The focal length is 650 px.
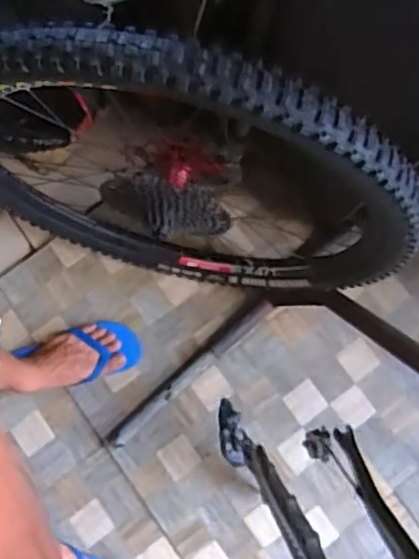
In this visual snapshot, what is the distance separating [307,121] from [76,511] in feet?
3.12

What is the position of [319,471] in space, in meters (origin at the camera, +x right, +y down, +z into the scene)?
(0.211, 0.360, 1.302)

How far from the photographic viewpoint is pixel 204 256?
1.26 metres

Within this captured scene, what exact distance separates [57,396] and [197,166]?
0.59 meters

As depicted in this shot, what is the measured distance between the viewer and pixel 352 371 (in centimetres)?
132.3

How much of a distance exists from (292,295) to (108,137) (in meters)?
0.51

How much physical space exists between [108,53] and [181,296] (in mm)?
753

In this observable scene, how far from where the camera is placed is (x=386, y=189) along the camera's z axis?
741 mm

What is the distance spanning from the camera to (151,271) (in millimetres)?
1324

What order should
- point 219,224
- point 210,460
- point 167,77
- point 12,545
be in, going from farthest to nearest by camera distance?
point 210,460 → point 219,224 → point 167,77 → point 12,545

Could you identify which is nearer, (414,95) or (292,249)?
(414,95)

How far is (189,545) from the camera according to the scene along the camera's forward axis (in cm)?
130.8

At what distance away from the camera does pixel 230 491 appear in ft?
4.27

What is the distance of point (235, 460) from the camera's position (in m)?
1.13

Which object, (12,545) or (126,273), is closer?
(12,545)

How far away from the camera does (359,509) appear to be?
1.31 m

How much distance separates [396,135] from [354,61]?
10.5 centimetres

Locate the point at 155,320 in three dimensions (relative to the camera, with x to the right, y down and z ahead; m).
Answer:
(-0.110, 0.077, 1.341)

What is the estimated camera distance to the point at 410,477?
4.302ft

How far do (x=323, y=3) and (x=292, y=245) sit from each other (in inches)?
28.90

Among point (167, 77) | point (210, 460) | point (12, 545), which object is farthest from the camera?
point (210, 460)

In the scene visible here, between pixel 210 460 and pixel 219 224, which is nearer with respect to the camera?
pixel 219 224

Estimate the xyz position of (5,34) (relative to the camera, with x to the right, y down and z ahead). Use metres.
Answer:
(-0.218, -0.263, 0.669)
